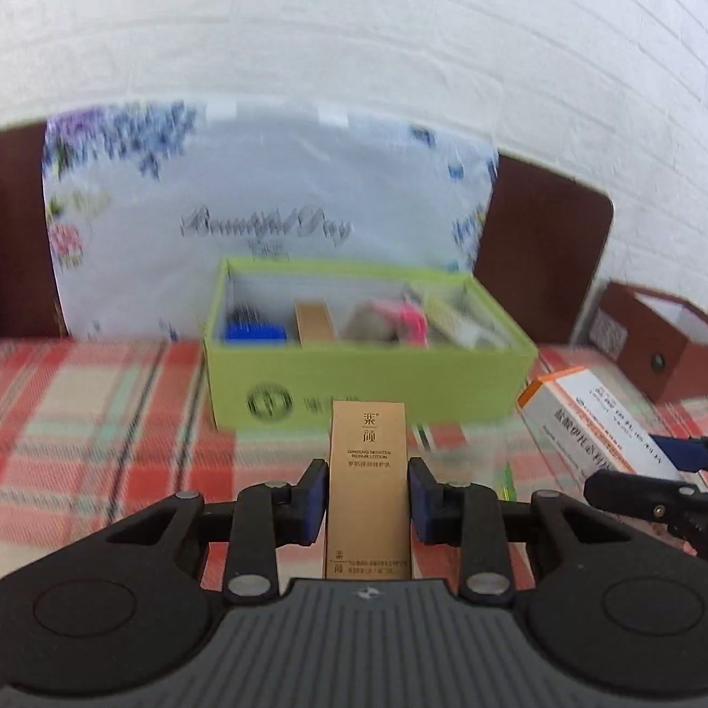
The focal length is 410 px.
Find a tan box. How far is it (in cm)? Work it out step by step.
Location: (313, 321)
Edge pixels: (297, 323), (330, 318)
Span in pixels = √((330 − 297)² + (323 − 318)²) = 33 px
True span ≈ 3.2 cm
Distance from the camera = focal length × true span ÷ span in pixels = 410 × 3.2 ÷ 33 = 39.8 cm
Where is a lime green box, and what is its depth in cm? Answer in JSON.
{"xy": [262, 386], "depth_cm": 30.0}
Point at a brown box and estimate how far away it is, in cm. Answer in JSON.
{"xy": [673, 352], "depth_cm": 43.0}
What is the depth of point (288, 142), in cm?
33.8
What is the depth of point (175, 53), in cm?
27.0
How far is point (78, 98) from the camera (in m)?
0.261
